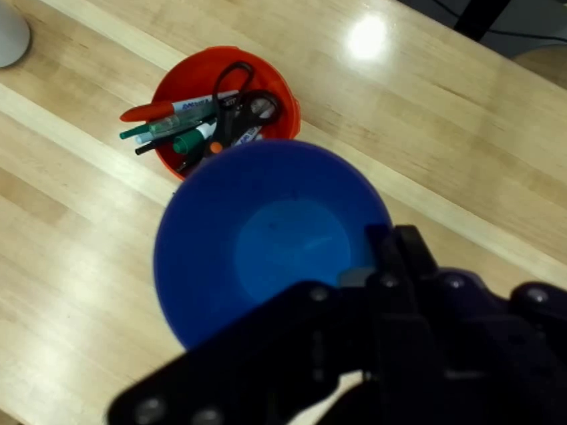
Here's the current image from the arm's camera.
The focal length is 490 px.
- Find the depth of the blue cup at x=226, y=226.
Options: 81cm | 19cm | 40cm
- 19cm
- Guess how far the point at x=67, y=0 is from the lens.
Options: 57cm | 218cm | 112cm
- 57cm
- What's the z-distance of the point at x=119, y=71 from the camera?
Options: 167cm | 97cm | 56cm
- 56cm
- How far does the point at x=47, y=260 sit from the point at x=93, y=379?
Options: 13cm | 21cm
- 13cm
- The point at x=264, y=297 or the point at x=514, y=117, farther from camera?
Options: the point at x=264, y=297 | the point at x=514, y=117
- the point at x=514, y=117
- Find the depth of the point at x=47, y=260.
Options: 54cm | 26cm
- 54cm
